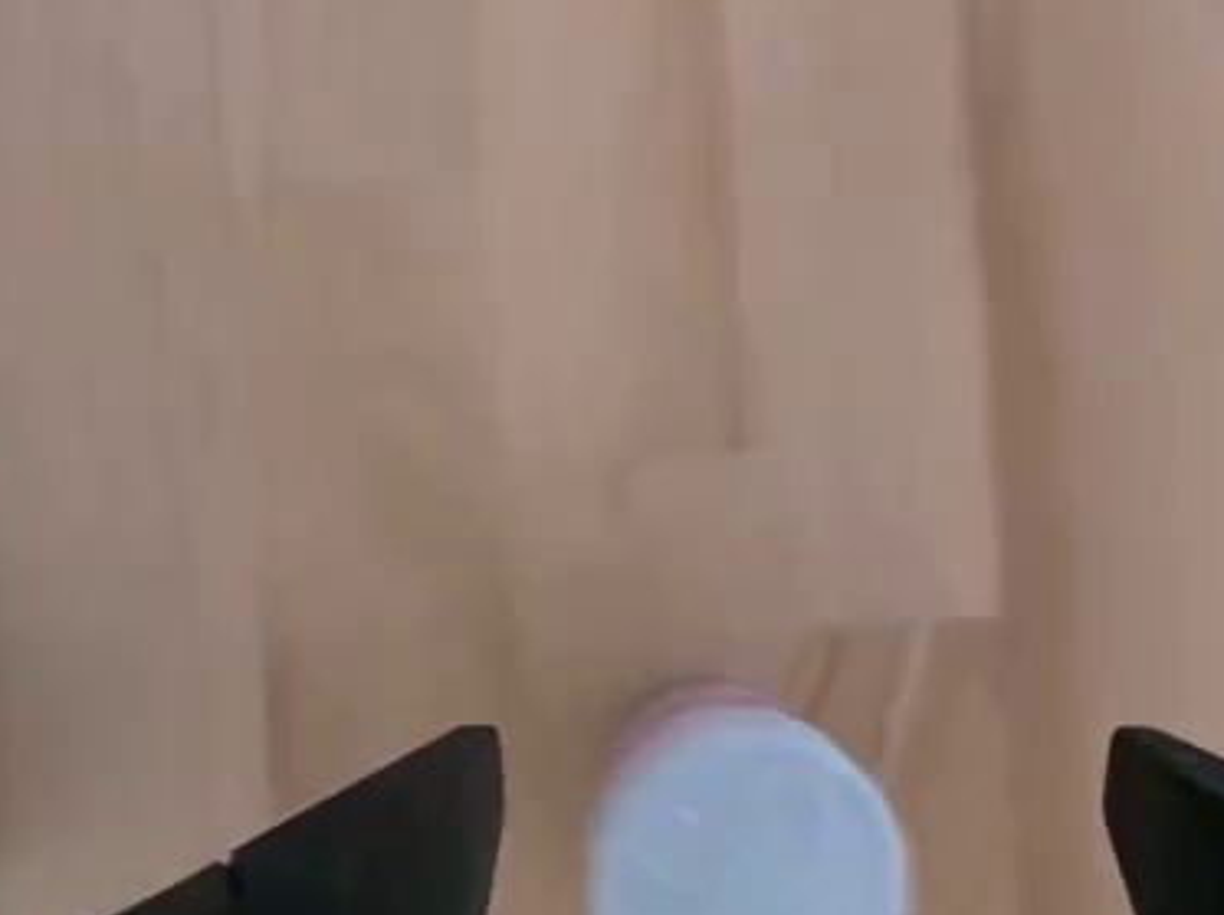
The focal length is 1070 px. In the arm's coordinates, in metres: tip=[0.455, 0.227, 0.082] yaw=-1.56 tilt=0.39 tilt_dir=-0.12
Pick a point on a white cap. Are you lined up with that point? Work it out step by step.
White cap: at (749, 870)
Spot straight below the gripper: (803, 746)
Offset right in the picture ≈ -0.006 m
Offset up in the picture ≈ -0.015 m
Picture right, in the arm's axes = (cos(yaw), sin(yaw)) = (cos(-1.56), sin(-1.56)) = (0.011, -1.000)
Picture up, in the arm's axes = (-sin(yaw), cos(yaw)) = (1.000, 0.011)
Move = offset right * picture right + offset up * picture up = -0.006 * (0.011, -1.000) + (-0.015) * (1.000, 0.011) = (-0.015, 0.006) m
Target = tip + move = (0.455, 0.227) + (-0.015, 0.006) = (0.440, 0.233) m
Length of the move = sqrt((-0.015)^2 + 0.006^2) = 0.016 m
Lined up (within 0.02 m)? 0.016 < 0.02, so yes
